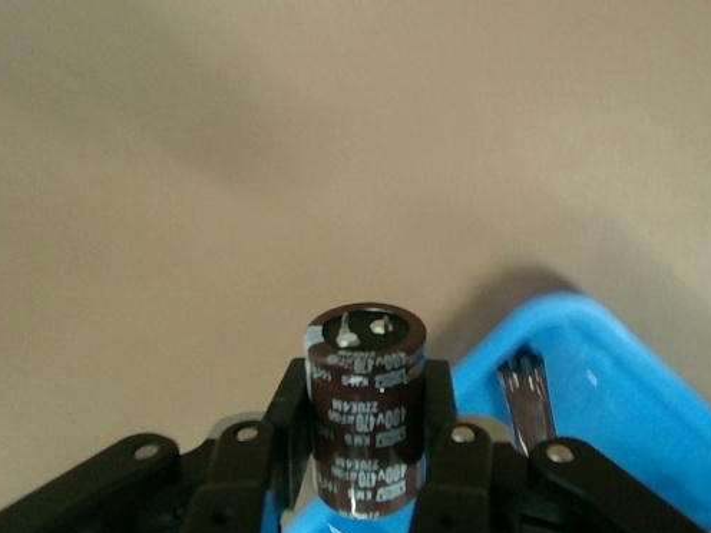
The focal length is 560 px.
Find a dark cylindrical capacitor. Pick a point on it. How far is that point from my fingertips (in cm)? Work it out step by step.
Where the fingertips would meet: pixel (368, 410), depth ≈ 16.4 cm
Dark cylindrical capacitor: pixel (364, 346), depth ≈ 13.5 cm
Forward = object depth - fingertip depth = 13.5 - 16.4 = -2.9 cm
Right of the fingertips ≈ 0.1 cm
Down from the fingertips ≈ -2.7 cm
Total distance = √(forward² + right² + down²) = √((-2.9)² + 0.1² + (-2.7)²) = 4.0 cm
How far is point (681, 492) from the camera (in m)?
0.362
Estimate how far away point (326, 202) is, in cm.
32.5
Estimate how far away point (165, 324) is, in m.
0.344
